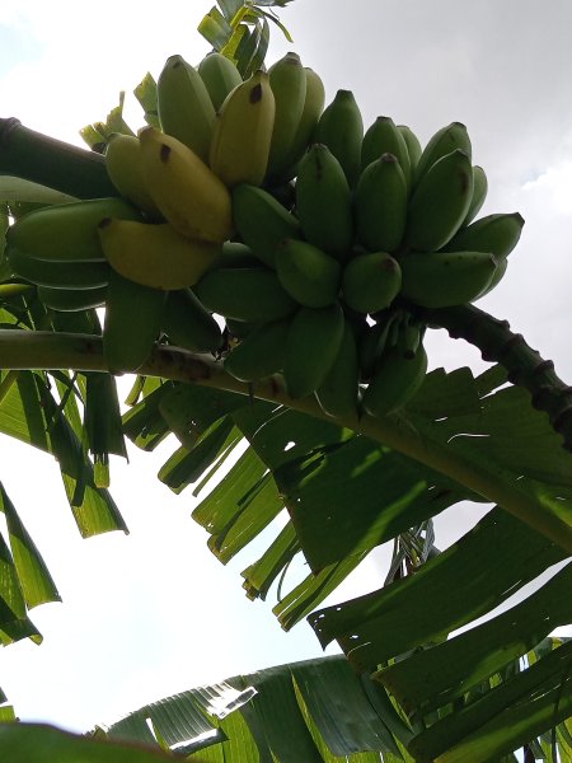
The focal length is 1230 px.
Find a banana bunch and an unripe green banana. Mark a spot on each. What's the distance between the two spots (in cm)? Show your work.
Banana bunch: at (356, 260), depth ≈ 105.6 cm
Unripe green banana: at (68, 229), depth ≈ 103.7 cm
Offset across the image ≈ 24.6 cm
Depth offset = 105.6 - 103.7 = 1.9 cm
Distance = √(offset across the image² + depth offset²) = √(24.6² + 1.9²) = 24.7 cm
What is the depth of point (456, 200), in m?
1.05
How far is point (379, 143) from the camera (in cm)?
113.6
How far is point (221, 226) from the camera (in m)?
1.07
